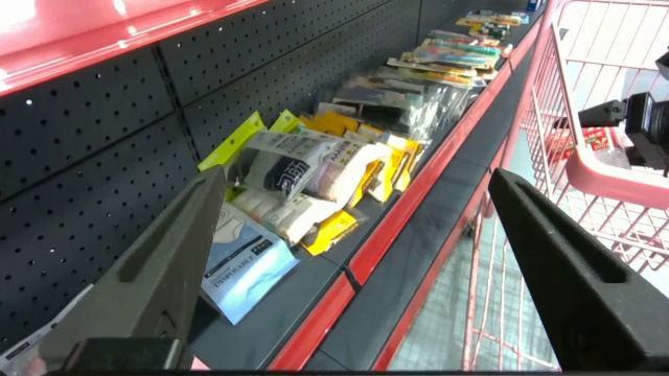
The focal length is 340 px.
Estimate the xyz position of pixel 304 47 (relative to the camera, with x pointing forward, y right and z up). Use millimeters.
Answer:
(704, -64, 294)

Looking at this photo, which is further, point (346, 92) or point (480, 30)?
point (480, 30)

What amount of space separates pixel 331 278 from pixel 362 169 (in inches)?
7.00

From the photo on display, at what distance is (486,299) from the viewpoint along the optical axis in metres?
0.958

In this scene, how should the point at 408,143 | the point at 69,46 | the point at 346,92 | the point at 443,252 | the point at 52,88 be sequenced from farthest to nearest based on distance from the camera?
the point at 443,252 > the point at 346,92 > the point at 408,143 > the point at 52,88 > the point at 69,46

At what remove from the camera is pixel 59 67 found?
0.115 meters

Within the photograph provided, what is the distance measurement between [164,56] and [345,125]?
0.323 m

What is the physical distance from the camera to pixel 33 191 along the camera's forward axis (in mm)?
409

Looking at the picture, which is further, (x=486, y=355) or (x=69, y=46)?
(x=486, y=355)

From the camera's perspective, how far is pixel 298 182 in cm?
50.5

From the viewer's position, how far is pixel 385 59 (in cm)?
97.9

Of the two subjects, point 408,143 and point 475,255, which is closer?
point 408,143

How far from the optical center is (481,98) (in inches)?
32.38

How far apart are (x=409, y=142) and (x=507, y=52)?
0.616 metres

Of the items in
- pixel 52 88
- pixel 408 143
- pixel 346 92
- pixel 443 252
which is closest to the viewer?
pixel 52 88

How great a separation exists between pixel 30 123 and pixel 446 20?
1.238m

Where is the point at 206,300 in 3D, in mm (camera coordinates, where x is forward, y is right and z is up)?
(427, -159, -130)

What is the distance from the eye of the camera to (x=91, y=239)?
478mm

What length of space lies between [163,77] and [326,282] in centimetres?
36.6

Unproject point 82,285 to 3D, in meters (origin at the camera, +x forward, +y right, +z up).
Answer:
(0.481, -0.351, -0.127)

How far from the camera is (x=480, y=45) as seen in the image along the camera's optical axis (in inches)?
42.34

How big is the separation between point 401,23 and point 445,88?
347 mm

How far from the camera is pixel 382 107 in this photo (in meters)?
0.711
